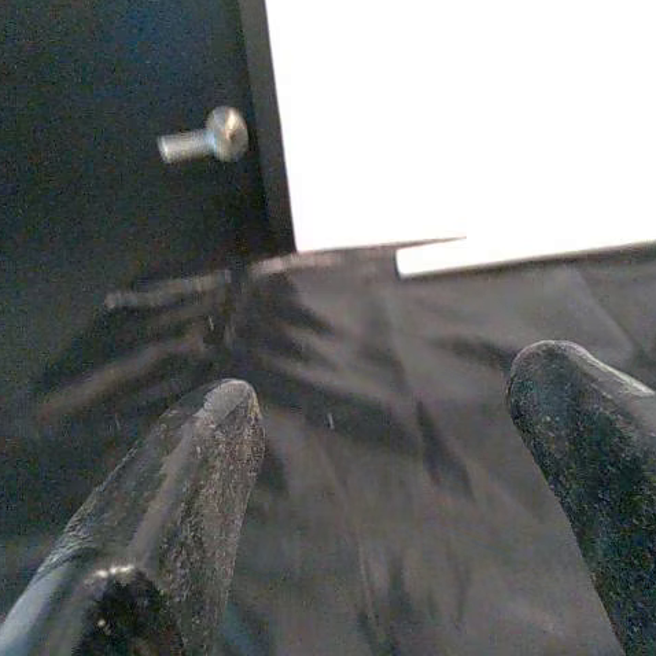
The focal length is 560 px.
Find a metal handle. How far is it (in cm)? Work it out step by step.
Location: (223, 140)
Edge pixels: (166, 135), (247, 133)
Size in pixels = sqrt((247 - 166)^2 + (135 - 133)^2) = 81 px
Real size: about 11.4 cm
Depth = focal length * real size / size in pixels = 560 * 11.4 / 81 = 78.8 cm
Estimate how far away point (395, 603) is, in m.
0.257
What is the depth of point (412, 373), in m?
0.436
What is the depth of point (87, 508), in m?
0.064
